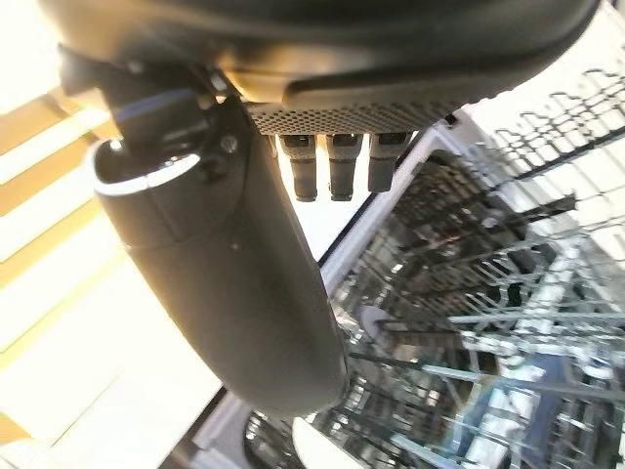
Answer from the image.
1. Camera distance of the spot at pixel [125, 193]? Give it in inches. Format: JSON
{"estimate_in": 1.9}
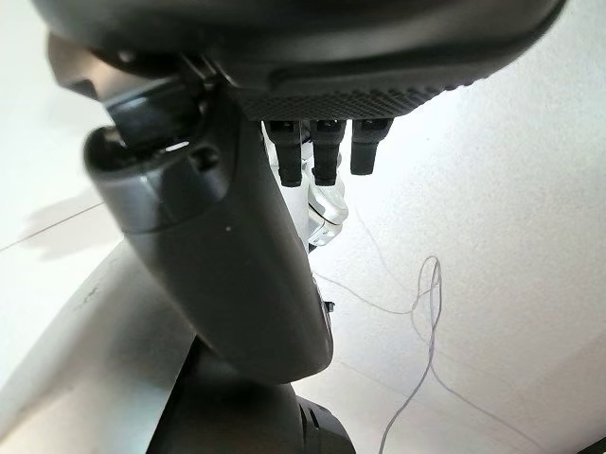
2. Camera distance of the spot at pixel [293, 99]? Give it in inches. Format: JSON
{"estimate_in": 2.3}
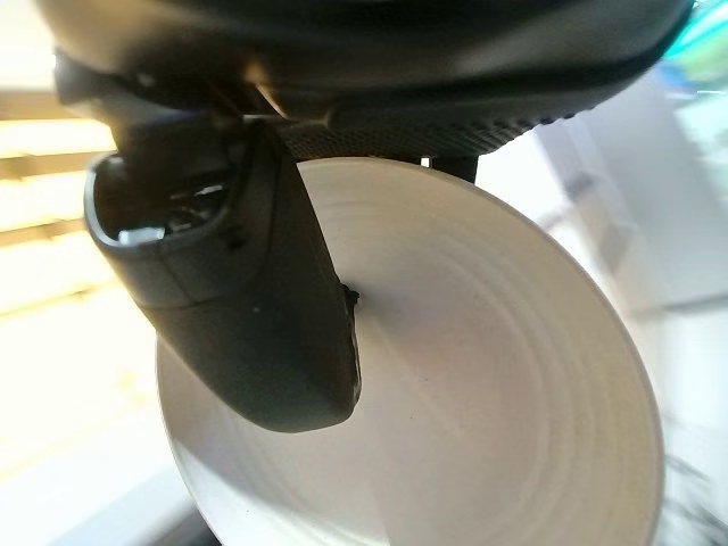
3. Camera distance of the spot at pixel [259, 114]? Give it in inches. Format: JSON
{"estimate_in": 1.9}
